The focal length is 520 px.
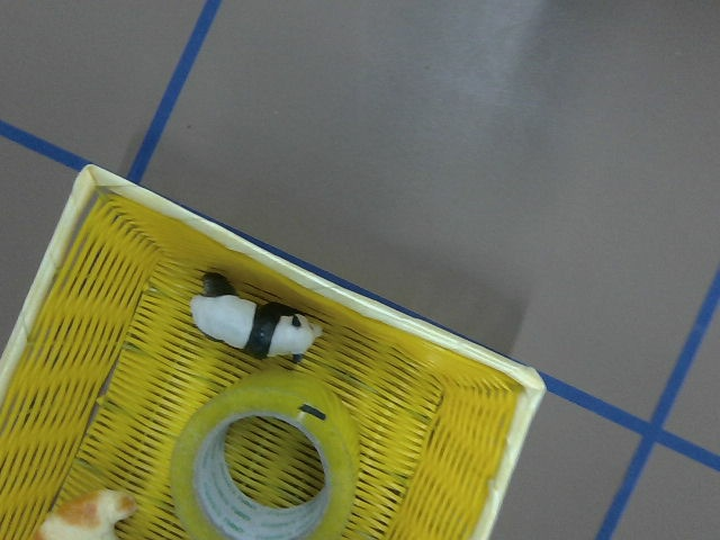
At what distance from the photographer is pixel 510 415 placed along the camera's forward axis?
0.900ft

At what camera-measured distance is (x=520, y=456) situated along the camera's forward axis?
374 mm

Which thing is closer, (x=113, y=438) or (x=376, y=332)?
(x=376, y=332)

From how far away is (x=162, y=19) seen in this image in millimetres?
381

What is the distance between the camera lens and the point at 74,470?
36.3cm

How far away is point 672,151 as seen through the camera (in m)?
0.38

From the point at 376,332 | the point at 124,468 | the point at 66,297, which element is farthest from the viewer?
the point at 124,468

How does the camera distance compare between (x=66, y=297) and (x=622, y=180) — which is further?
(x=622, y=180)

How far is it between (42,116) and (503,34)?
344mm

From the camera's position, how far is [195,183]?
379 millimetres

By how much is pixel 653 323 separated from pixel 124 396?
381 mm

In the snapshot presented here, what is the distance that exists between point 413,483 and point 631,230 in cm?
23.7

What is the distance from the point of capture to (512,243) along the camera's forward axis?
37.7 centimetres

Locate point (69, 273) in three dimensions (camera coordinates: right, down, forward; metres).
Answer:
(-0.160, 0.003, 0.285)

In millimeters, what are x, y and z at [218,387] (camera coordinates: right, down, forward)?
(-99, 84, 364)

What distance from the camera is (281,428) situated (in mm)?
361

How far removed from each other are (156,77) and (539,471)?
15.75 inches

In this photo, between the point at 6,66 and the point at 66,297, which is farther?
the point at 6,66

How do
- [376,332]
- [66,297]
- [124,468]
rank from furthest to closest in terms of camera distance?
[124,468]
[376,332]
[66,297]

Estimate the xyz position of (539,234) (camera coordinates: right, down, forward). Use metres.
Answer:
(0.130, -0.024, 0.377)

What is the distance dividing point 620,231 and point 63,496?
438 mm

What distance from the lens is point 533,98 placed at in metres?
0.38

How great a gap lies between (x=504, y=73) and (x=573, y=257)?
14.3cm
